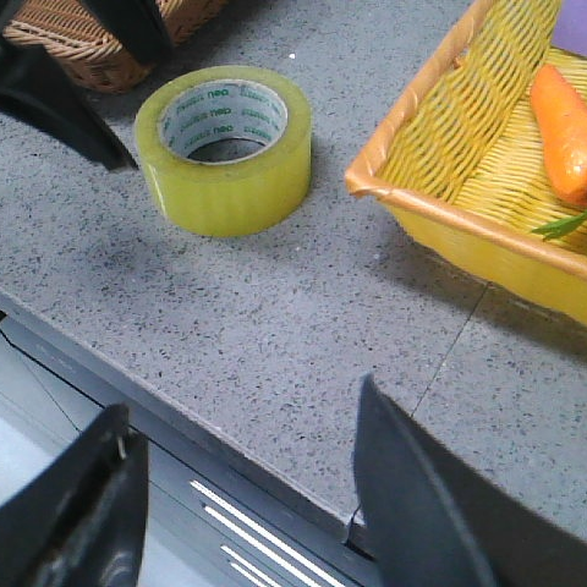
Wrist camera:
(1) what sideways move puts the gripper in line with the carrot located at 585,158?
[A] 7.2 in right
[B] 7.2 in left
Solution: A
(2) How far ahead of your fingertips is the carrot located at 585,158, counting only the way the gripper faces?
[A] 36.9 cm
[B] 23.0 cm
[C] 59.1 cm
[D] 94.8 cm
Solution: B
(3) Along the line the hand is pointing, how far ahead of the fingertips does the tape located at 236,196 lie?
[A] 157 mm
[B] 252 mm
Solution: B
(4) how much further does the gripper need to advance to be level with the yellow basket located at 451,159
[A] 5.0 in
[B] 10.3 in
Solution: B
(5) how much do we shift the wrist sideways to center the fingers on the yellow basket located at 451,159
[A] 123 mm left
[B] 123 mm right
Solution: B
